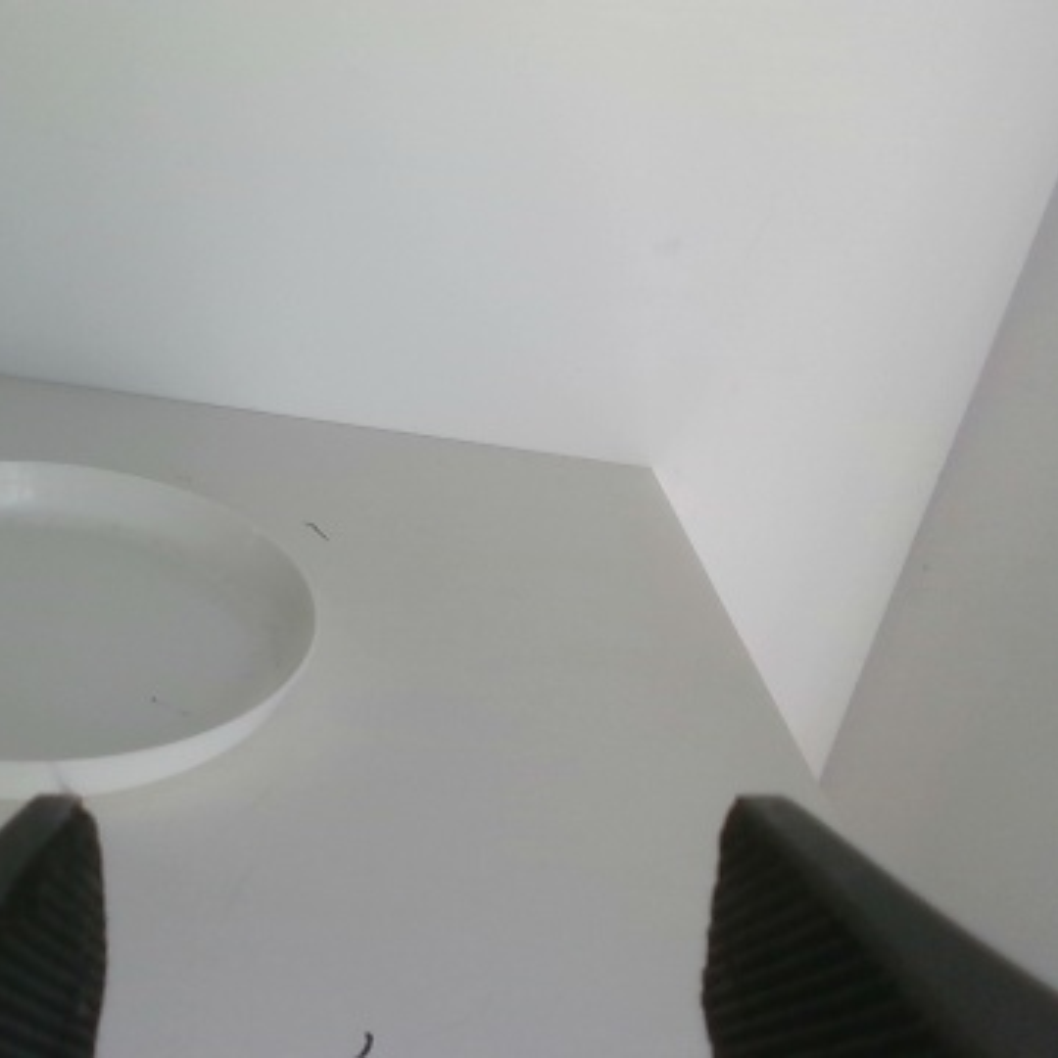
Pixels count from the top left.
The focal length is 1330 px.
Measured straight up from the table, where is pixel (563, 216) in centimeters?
approximately 11.7 cm

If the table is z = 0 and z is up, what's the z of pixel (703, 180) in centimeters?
approximately 14.3 cm

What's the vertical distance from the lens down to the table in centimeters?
approximately 24.4 cm

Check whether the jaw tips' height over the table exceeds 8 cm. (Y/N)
Y

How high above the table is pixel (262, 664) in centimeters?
approximately 0.0 cm

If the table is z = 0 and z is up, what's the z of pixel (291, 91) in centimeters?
approximately 15.2 cm

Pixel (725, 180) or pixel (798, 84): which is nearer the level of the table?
pixel (725, 180)

